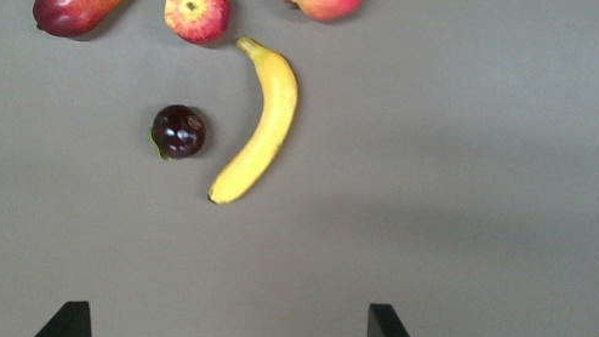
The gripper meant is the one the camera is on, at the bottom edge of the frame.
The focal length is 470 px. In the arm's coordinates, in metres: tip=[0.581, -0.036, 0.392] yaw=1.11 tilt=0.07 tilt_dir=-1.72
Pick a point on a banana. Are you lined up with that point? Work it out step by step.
Banana: at (256, 156)
Going straight down, the gripper lands at: (274, 165)
Offset right in the picture ≈ -0.018 m
Offset up in the picture ≈ 0.016 m
Picture right, in the arm's axes = (cos(yaw), sin(yaw)) = (cos(1.11), sin(1.11)) = (0.445, 0.896)
Picture up, in the arm's axes = (-sin(yaw), cos(yaw)) = (-0.896, 0.445)
Move = offset right * picture right + offset up * picture up = -0.018 * (0.445, 0.896) + 0.016 * (-0.896, 0.445) = (-0.022, -0.009) m
New position = tip + move = (0.581, -0.036) + (-0.022, -0.009) = (0.559, -0.045) m
Length of the move = sqrt((-0.022)^2 + (-0.009)^2) = 0.024 m
Lined up (within 0.02 m)? 0.024 >= 0.02, so no
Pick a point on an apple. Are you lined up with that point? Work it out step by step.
Apple: at (197, 12)
Going straight down, the gripper lands at: (274, 165)
Offset right in the picture ≈ -0.073 m
Offset up in the picture ≈ 0.168 m
Picture right, in the arm's axes = (cos(yaw), sin(yaw)) = (cos(1.11), sin(1.11)) = (0.445, 0.896)
Picture up, in the arm's axes = (-sin(yaw), cos(yaw)) = (-0.896, 0.445)
Move = offset right * picture right + offset up * picture up = -0.073 * (0.445, 0.896) + 0.168 * (-0.896, 0.445) = (-0.183, 0.009) m
New position = tip + move = (0.581, -0.036) + (-0.183, 0.009) = (0.398, -0.027) m
Length of the move = sqrt((-0.183)^2 + 0.009^2) = 0.183 m
Lined up (within 0.02 m)? 0.183 >= 0.02, so no
